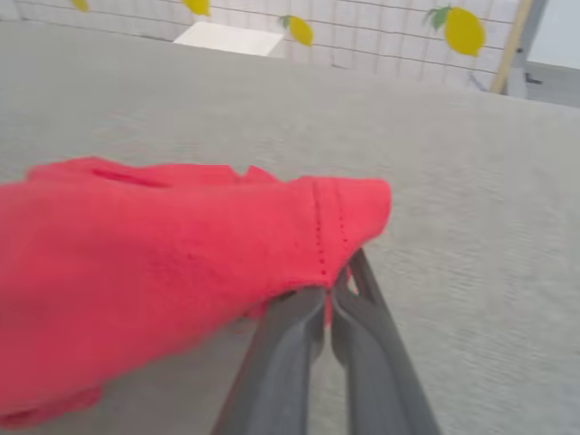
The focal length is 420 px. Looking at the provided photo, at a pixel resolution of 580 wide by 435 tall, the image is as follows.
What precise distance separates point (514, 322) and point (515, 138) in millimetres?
163

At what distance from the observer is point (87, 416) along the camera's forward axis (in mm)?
203

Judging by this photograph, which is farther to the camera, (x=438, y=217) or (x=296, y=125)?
(x=296, y=125)

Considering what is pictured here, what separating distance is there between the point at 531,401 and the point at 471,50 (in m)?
0.761

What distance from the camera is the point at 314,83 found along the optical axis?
380 mm

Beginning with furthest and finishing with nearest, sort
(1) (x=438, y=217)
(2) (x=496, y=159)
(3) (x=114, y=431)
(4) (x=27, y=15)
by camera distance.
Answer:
(4) (x=27, y=15) → (2) (x=496, y=159) → (1) (x=438, y=217) → (3) (x=114, y=431)

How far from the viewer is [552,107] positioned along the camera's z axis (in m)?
0.348

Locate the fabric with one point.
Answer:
(105, 278)

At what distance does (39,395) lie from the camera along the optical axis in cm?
13.7

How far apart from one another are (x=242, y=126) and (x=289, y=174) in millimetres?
68

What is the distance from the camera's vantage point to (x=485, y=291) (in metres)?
0.228

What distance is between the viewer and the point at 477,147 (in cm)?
31.0

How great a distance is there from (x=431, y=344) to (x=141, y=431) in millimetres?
142

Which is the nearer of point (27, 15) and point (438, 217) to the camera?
point (438, 217)

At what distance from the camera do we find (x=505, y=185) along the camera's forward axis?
11.05 inches

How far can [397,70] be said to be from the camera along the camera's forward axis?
870mm

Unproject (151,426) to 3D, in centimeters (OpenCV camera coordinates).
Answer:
(-6.2, 9.4, 19.9)

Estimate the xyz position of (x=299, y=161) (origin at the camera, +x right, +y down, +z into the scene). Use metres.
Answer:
(0.008, -0.040, 0.301)
